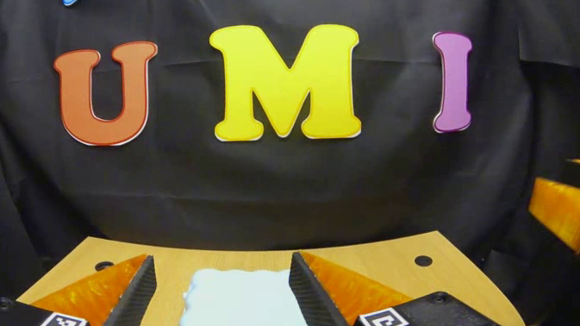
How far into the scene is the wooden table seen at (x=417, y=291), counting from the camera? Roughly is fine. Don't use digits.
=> Fifty-two centimetres
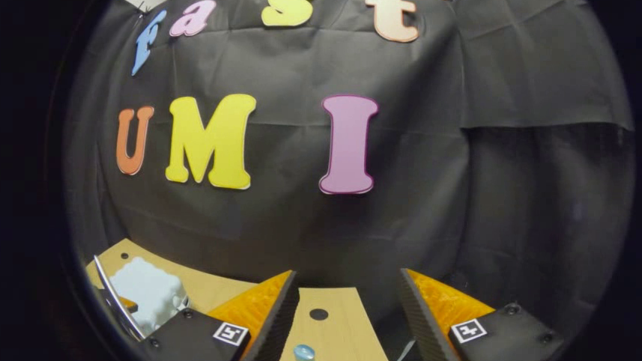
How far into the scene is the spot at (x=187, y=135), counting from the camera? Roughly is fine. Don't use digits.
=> Seventy centimetres
